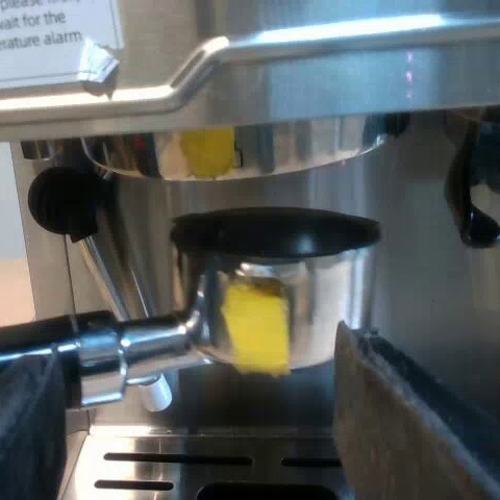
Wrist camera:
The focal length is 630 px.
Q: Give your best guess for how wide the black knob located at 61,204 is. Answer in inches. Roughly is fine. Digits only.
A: 1
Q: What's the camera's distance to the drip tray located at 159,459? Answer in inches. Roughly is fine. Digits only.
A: 11
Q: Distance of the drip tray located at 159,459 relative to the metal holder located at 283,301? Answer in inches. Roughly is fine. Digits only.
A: 5
